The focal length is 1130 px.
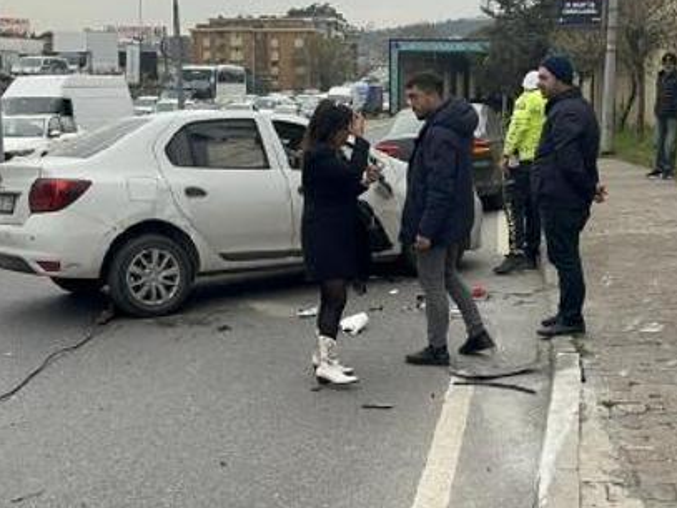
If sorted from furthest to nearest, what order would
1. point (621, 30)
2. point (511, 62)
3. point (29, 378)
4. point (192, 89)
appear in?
1. point (192, 89)
2. point (511, 62)
3. point (621, 30)
4. point (29, 378)

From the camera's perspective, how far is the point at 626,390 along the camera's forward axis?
5.93 metres

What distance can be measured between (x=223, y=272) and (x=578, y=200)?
3.09 m

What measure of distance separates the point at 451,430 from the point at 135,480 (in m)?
1.64

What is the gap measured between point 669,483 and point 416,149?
2.99 meters

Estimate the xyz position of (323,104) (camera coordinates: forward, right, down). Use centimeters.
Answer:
(670, -9, -88)

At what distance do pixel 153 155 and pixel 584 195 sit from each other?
11.1 feet

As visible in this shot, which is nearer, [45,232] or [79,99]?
[45,232]

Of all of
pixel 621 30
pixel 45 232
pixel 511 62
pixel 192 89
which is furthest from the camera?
pixel 192 89

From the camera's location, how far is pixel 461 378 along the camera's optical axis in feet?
22.2

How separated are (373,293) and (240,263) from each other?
1.26 m

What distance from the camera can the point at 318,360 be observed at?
266 inches

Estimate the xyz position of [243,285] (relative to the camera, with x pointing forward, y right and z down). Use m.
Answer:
(10.03, -0.84, 0.28)

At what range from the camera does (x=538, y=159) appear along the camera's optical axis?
7473 mm

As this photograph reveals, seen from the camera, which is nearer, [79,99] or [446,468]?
[446,468]

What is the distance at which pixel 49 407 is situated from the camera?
626 cm

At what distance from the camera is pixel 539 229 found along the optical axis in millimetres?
10656

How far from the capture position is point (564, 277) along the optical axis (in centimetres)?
733

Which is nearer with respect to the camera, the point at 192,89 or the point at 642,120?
the point at 642,120

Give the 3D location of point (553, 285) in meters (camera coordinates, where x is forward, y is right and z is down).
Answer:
(9.79, 1.86, 0.27)

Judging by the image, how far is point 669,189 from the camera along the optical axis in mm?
16761

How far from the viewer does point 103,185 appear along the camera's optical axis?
8.42 m

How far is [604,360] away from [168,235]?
3633 mm
